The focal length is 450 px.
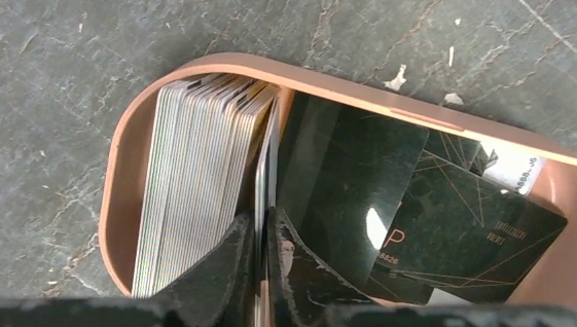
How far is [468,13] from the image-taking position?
172 millimetres

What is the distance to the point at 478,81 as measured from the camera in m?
0.18

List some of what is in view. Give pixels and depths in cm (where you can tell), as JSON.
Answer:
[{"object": "tray", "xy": [117, 170], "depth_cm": 16.4}, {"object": "white card", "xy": [267, 159]}]

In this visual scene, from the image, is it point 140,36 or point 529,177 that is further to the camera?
point 529,177

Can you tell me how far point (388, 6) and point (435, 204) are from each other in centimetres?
8.4

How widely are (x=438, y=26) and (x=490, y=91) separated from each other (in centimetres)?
3.5

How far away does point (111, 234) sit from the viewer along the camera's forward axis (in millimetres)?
168

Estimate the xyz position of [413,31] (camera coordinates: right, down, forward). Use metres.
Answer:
(0.048, -0.051, 0.174)

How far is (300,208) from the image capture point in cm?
19.3

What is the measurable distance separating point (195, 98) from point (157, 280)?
68mm

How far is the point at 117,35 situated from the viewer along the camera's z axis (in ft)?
0.56

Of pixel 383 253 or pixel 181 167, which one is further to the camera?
pixel 383 253

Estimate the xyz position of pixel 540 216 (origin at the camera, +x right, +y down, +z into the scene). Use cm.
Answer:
(10.6, 2.2, 19.3)

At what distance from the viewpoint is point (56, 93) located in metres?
0.18

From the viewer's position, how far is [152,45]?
0.562 feet

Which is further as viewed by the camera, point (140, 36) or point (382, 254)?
point (382, 254)

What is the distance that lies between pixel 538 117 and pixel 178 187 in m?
0.15

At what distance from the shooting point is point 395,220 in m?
0.20
